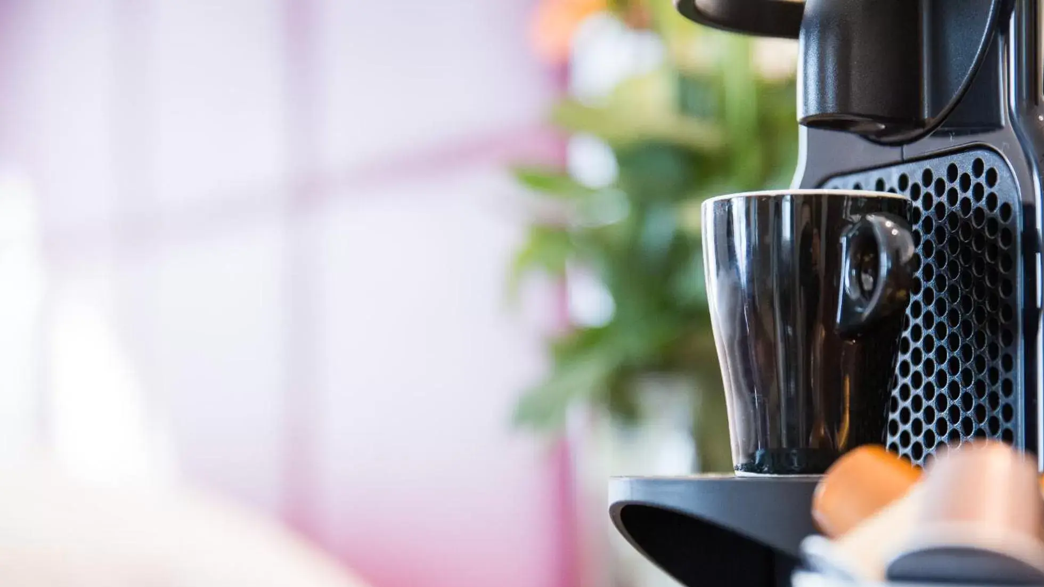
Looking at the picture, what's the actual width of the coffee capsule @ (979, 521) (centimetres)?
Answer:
3.9 cm
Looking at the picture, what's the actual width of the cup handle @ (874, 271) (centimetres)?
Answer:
2.0 cm
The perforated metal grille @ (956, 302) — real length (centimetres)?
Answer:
8.7 cm
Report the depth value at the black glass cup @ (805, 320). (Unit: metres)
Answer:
0.604 m
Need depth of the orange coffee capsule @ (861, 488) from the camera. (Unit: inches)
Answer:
20.6 in
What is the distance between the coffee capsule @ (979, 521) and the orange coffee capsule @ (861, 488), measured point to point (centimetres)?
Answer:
4.9 cm
